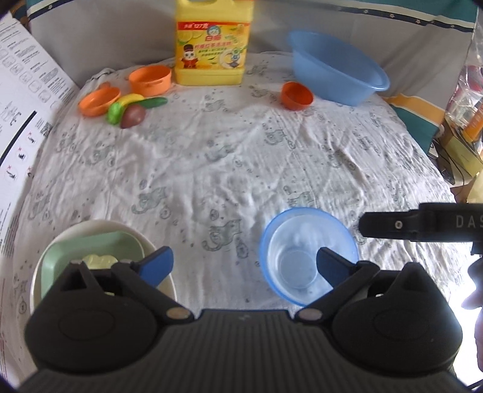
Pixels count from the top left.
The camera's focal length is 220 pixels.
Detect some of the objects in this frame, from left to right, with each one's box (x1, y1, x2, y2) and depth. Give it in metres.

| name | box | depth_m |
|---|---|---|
| white round bowl | [30, 220, 177, 315] | 0.211 |
| green square tray | [41, 231, 145, 298] | 0.211 |
| orange bowl | [78, 87, 121, 117] | 0.368 |
| green toy pepper | [107, 102, 125, 125] | 0.325 |
| yellow toy banana | [117, 93, 145, 107] | 0.350 |
| brown toy eggplant | [120, 103, 146, 129] | 0.334 |
| orange bowl | [129, 65, 171, 97] | 0.420 |
| yellow detergent jug | [175, 0, 254, 86] | 0.348 |
| clear blue plastic bowl | [259, 207, 359, 306] | 0.253 |
| orange bowl | [281, 82, 314, 111] | 0.422 |
| clear blue plastic bowl | [289, 31, 390, 106] | 0.370 |

